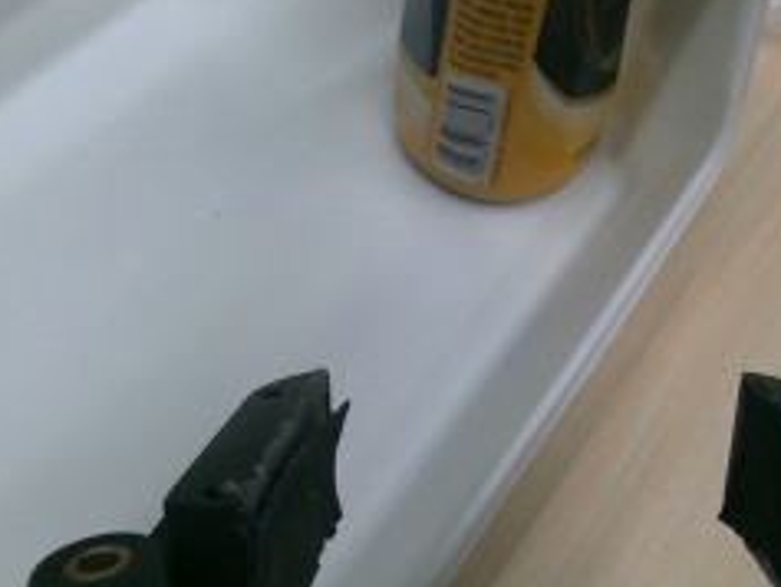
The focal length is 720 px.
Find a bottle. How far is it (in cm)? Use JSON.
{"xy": [509, 90], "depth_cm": 16.9}
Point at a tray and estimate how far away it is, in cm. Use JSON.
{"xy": [548, 380], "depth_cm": 17.2}
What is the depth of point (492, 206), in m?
0.206
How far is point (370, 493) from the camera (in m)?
0.172
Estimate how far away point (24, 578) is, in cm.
15.7
